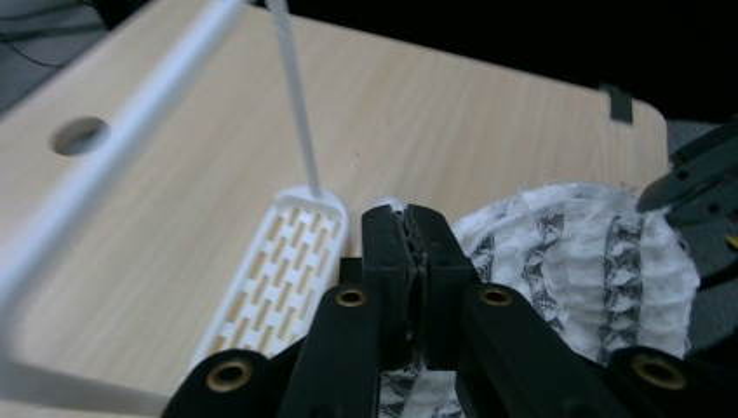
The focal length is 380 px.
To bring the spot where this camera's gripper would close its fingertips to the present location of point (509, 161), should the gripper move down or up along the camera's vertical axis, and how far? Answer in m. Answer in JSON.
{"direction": "up", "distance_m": 0.051}

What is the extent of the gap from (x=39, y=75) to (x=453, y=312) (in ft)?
6.12

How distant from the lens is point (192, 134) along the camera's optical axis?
0.35 meters

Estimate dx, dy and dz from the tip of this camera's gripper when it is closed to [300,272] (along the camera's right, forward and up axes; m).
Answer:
(-0.058, 0.152, -0.037)

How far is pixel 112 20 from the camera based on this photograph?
4.048 ft

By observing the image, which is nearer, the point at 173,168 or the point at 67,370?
the point at 67,370

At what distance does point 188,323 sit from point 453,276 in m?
0.24

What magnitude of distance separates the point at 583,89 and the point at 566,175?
0.13 metres

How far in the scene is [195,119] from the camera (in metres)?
0.36

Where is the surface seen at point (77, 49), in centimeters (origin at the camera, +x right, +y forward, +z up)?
(-114.0, 146.4, 62.4)

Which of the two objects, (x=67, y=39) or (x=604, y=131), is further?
(x=67, y=39)

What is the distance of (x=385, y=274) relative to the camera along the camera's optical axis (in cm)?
8.0

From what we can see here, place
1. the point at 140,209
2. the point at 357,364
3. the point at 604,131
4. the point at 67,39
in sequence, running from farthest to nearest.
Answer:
the point at 67,39 > the point at 604,131 > the point at 140,209 > the point at 357,364

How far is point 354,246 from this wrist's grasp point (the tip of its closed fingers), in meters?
0.18

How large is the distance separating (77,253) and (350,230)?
0.684 feet

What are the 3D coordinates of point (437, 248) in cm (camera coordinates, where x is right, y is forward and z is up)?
(1.6, 8.6, -0.9)

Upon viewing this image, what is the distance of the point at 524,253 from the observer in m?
0.13

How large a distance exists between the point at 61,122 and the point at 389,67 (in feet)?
1.08

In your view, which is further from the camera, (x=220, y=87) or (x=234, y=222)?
(x=220, y=87)

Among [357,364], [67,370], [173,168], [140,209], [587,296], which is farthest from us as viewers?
[173,168]

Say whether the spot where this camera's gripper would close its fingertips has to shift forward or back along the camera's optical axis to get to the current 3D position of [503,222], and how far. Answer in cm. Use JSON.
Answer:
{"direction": "forward", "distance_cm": 2.2}

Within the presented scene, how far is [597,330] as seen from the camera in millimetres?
124

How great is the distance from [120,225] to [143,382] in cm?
12.7

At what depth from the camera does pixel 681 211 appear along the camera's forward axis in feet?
0.40

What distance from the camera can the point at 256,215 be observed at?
30.6 centimetres

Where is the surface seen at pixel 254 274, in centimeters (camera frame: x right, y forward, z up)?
(-8.1, 26.6, -4.6)

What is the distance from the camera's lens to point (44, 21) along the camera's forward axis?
5.105ft
